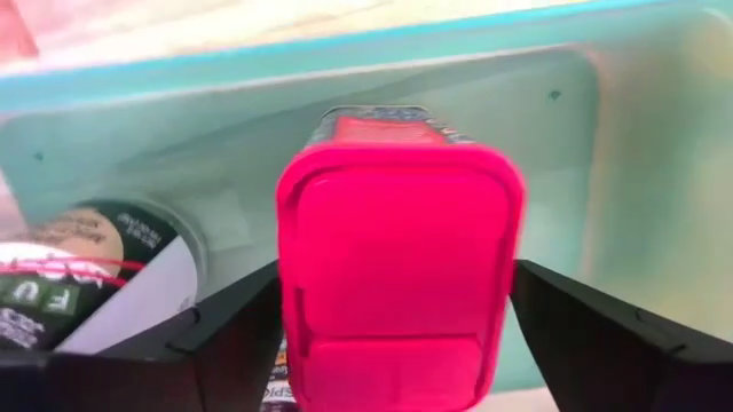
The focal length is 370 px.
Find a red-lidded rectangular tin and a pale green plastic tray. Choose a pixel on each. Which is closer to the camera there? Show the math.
Red-lidded rectangular tin: pixel (399, 275), depth ≈ 7.5 cm
Pale green plastic tray: pixel (641, 172), depth ≈ 15.4 cm
Comparison: 7.5 < 15.4
Closer: red-lidded rectangular tin
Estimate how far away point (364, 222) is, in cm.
7.1
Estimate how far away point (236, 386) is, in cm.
7.3
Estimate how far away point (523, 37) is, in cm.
13.3
